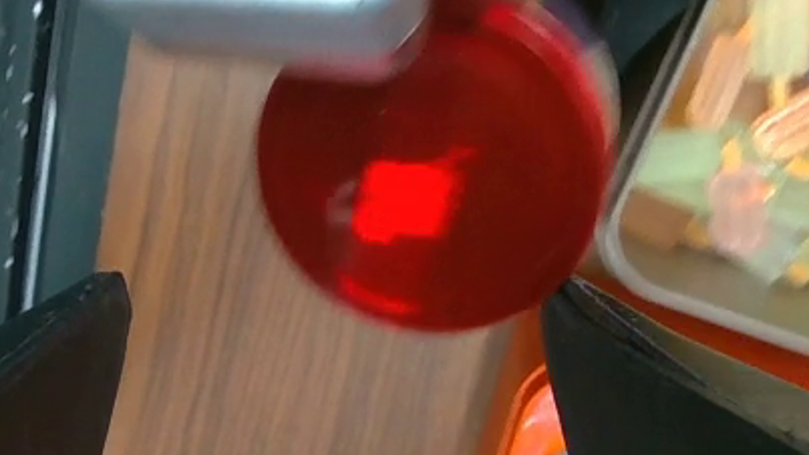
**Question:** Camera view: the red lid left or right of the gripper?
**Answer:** Right

